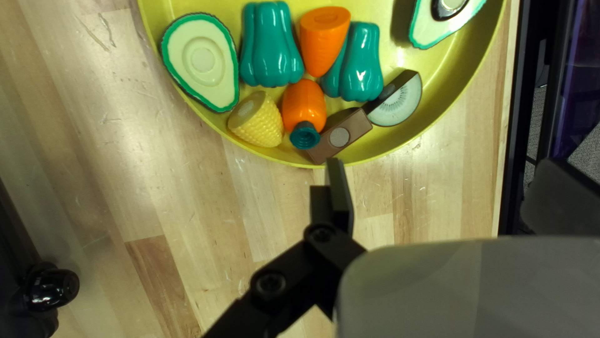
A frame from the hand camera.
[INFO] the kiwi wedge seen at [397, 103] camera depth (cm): 25.6
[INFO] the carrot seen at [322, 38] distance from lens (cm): 22.0
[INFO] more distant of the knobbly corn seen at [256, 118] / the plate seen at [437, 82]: plate
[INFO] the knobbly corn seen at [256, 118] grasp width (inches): 1.7
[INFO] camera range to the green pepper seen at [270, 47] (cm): 22.5
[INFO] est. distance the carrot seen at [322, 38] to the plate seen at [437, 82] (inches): 4.4
